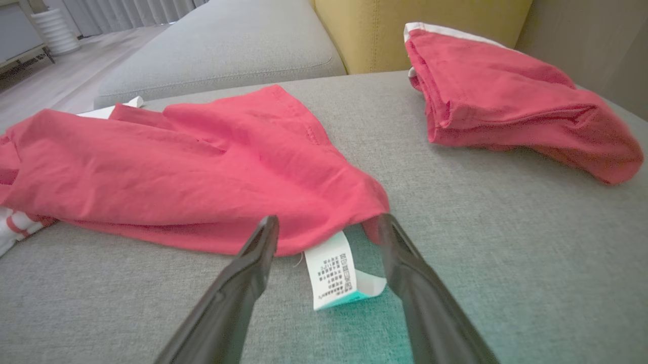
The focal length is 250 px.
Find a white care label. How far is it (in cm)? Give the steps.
Pixel: (342, 284)
Endpoints: (335, 234), (351, 301)
Span in pixels = √((351 - 335)² + (301 - 234)²) = 69 px
True span ≈ 3.4 cm
Depth = focal length × true span / span in pixels = 250 × 3.4 / 69 = 12.3 cm
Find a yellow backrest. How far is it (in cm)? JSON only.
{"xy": [363, 23], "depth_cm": 44.5}
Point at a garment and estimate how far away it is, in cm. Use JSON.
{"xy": [172, 177], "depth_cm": 14.9}
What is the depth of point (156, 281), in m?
0.139
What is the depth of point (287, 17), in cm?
73.5
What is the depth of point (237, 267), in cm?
8.0
